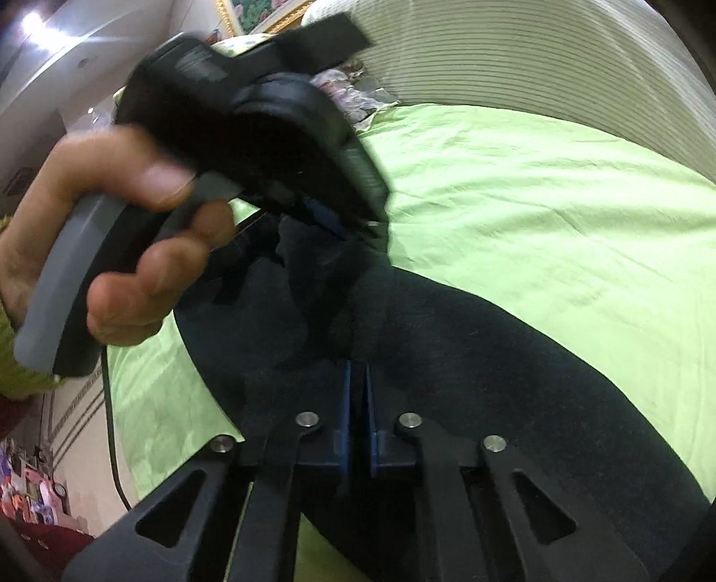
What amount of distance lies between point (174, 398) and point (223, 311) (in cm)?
8.6

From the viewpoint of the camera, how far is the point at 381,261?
17.6 cm

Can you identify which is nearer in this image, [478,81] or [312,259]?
[312,259]

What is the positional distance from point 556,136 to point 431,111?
222 mm

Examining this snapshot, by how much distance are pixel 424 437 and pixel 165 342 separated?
0.258 metres

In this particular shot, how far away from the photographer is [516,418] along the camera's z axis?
0.101 metres

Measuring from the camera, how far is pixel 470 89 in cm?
34.7

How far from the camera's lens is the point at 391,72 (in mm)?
426

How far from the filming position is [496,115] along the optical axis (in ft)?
0.991

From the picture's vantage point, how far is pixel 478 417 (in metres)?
0.107

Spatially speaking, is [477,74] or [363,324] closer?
[363,324]

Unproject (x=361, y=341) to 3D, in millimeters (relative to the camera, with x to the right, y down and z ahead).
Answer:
(3, 24, 148)

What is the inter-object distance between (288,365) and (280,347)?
15 millimetres

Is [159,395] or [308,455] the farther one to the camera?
[159,395]

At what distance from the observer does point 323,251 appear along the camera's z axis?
0.639 ft

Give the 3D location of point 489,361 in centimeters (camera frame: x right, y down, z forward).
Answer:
(6.5, 3.1, 12.1)

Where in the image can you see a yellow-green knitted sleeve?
(14, 366)

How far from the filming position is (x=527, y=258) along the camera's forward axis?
16.6 cm

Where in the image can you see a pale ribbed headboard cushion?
[537,67]
